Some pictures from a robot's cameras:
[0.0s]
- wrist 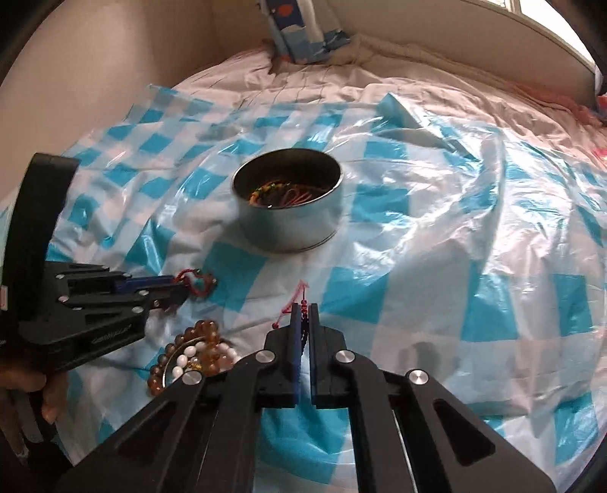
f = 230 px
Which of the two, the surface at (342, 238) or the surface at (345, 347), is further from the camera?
the surface at (342, 238)
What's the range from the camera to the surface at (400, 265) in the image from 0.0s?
roughly 14.8 cm
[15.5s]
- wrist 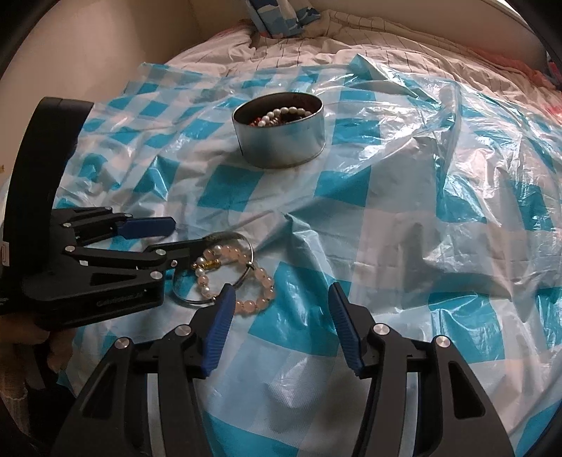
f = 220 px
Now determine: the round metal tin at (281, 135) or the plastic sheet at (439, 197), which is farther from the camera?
the round metal tin
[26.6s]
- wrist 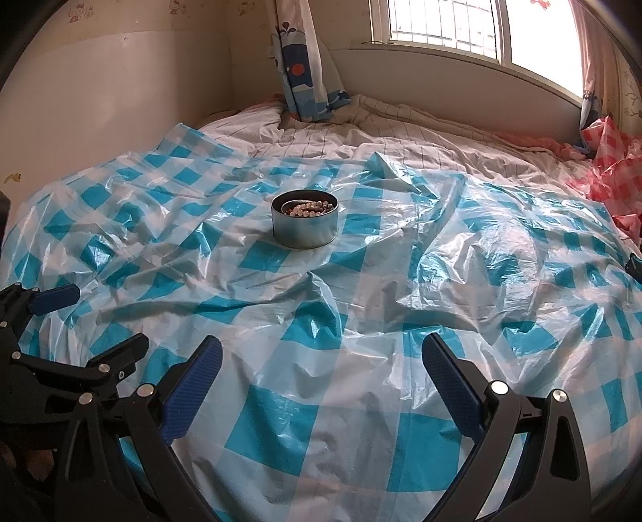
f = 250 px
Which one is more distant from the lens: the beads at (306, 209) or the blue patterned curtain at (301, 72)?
the blue patterned curtain
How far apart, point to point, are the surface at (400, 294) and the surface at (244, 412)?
roughly 18.6 cm
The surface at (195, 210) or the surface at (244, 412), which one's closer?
the surface at (244, 412)
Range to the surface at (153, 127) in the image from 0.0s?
roughly 38.0 cm
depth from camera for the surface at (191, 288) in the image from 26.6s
roughly 27.6 cm
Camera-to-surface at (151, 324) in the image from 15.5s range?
roughly 12.9 cm
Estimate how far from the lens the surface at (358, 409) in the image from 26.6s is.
roughly 14.9 cm
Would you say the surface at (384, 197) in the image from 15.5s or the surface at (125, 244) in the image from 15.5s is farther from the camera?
the surface at (125, 244) in the image from 15.5s
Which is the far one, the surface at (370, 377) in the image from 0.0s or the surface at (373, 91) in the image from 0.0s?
the surface at (373, 91) in the image from 0.0s
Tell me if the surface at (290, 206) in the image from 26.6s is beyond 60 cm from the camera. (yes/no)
no
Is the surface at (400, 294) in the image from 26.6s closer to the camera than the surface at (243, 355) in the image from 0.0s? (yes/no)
no
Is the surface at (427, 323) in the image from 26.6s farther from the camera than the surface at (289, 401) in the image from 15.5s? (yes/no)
yes
